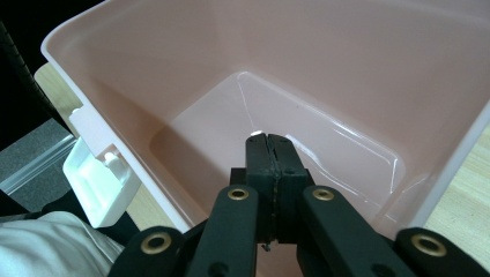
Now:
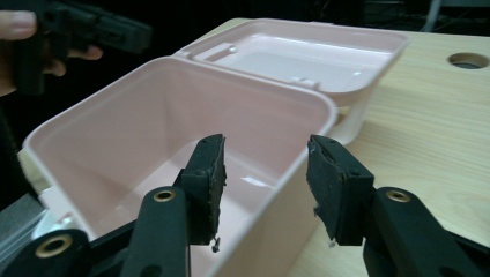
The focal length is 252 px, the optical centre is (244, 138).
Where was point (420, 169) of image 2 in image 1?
out of view
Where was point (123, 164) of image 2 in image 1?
[159, 91]
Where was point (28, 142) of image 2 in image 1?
[46, 47]
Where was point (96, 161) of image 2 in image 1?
[129, 83]
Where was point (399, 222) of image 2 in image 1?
on the gripper
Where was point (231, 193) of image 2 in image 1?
hidden
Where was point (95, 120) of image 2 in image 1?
[128, 28]
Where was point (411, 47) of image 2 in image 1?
out of view
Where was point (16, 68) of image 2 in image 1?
out of view
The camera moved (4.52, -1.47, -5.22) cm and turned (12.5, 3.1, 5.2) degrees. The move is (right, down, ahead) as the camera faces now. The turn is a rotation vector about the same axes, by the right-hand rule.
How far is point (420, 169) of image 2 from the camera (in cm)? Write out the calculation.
In image 1: out of view, so can't triangulate
Estimated depth ~ 26.0 cm
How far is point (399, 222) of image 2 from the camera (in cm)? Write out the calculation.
In image 1: it moves with the camera, so can't triangulate
Estimated depth ~ 5.6 cm
